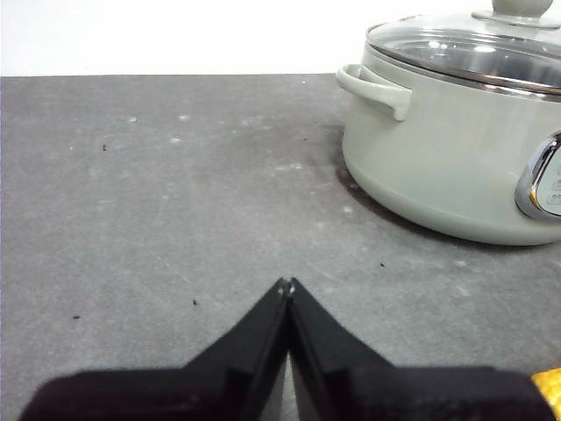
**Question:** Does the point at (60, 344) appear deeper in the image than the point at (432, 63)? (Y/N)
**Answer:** N

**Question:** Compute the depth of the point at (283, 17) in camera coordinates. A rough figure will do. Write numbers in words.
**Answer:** seventy centimetres

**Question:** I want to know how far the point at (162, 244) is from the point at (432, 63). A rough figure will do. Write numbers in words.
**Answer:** twenty-four centimetres

